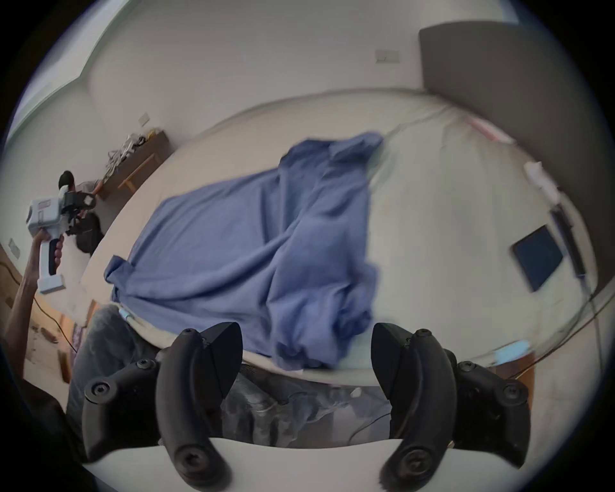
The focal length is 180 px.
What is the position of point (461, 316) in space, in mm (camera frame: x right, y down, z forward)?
(160, 73, 135)

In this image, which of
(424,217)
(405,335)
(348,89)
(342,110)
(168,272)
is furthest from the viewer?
(348,89)

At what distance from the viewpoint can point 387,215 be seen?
227mm

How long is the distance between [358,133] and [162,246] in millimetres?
535

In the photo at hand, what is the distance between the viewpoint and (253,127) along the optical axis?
705 millimetres

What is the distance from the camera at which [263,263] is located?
0.733ft

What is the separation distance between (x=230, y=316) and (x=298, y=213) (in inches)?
6.49

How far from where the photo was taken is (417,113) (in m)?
0.46

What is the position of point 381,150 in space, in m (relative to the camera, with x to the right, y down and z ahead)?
(0.153, -0.200, 0.326)

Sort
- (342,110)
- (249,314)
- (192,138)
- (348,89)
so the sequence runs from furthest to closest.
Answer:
(192,138), (348,89), (342,110), (249,314)

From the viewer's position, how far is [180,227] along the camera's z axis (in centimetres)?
32.9

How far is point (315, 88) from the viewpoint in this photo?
96.1 centimetres

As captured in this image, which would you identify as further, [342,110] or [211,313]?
[342,110]

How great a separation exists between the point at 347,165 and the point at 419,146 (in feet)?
0.65

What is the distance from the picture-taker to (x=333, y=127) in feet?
1.49

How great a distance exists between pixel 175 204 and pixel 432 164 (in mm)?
612

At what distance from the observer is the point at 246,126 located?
769 millimetres

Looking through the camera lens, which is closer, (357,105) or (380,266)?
(380,266)

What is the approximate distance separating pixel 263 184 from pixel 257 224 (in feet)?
0.35

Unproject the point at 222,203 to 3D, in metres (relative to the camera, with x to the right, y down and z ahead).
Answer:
(-0.171, -0.085, 0.335)

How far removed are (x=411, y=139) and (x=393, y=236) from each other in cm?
30.6

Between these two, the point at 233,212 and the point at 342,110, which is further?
the point at 342,110

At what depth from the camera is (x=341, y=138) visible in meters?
0.40
